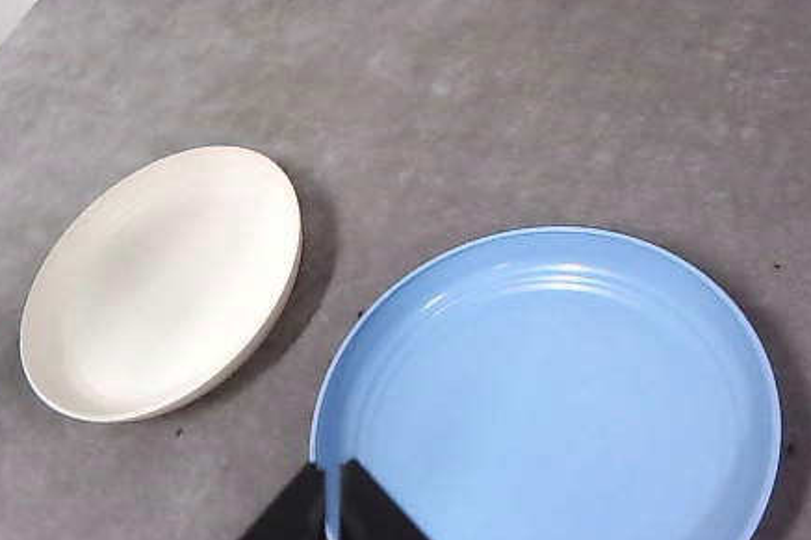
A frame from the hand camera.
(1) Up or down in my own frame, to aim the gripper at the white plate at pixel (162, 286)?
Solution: Shift down.
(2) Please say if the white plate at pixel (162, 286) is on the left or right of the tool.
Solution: The white plate at pixel (162, 286)? left.
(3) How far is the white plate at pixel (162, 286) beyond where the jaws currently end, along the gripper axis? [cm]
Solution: 39.9 cm along the approach axis.
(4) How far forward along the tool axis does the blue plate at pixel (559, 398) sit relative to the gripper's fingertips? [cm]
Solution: Around 23.2 cm to go.
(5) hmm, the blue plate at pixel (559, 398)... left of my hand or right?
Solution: From what I can see, right.
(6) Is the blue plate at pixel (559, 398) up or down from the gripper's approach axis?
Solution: Move down.
